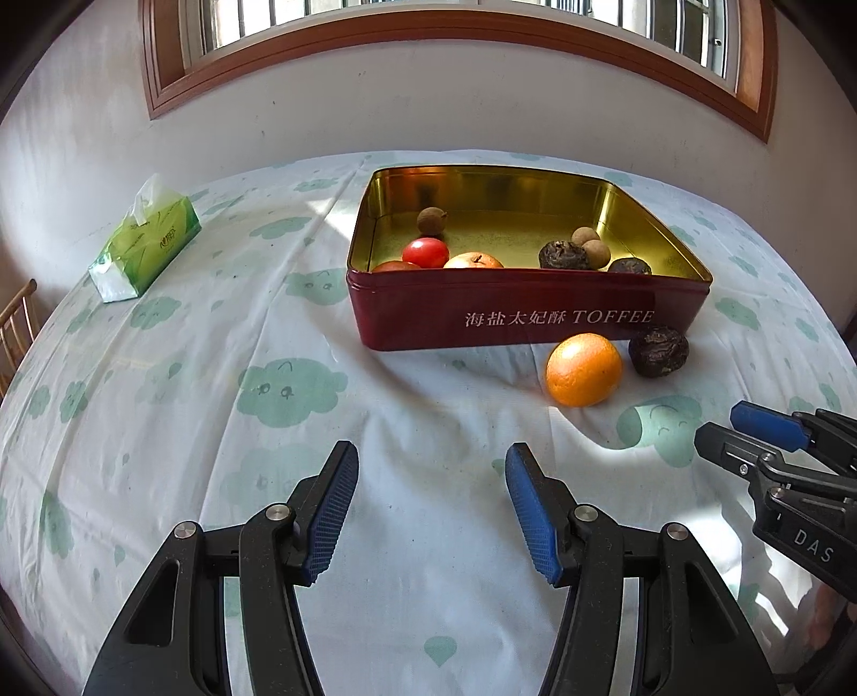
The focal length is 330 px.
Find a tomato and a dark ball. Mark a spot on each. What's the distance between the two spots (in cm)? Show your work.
Tomato: pixel (427, 252), depth ≈ 20.3 cm
Dark ball: pixel (659, 351), depth ≈ 15.2 cm
Offset in the image plane ≈ 14.5 cm
Depth offset = 20.3 − 15.2 = 5.1 cm
Straight-line distance = √(offset in the image plane² + depth offset²) = √(14.5² + 5.1²) = 15.4 cm
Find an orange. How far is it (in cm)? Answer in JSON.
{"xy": [584, 368], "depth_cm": 14.2}
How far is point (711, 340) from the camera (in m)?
0.190
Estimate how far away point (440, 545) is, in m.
0.118
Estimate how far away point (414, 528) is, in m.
0.123
